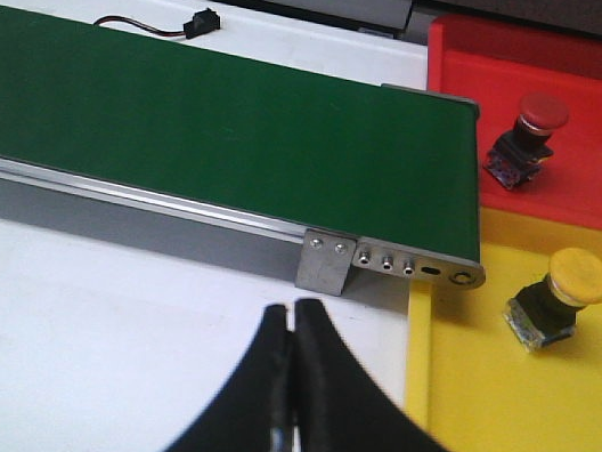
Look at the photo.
Of the red button @ x=544, y=111 and the yellow button @ x=582, y=282, which lies nearer to the camera?
Answer: the yellow button
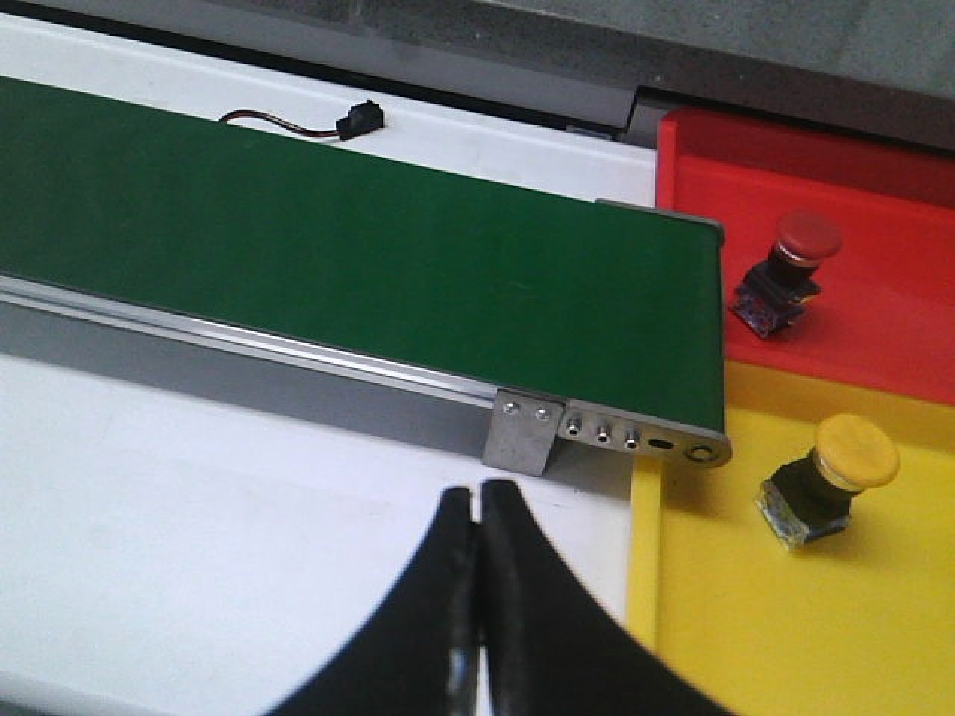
Of the red tray @ x=876, y=328 and the yellow tray @ x=837, y=625, which lies nearer to the camera?
Answer: the yellow tray
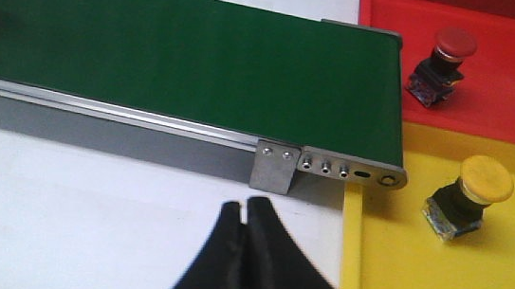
Of the red button @ x=456, y=43 and the yellow button @ x=487, y=183, which lies nearer to the camera?
Answer: the yellow button
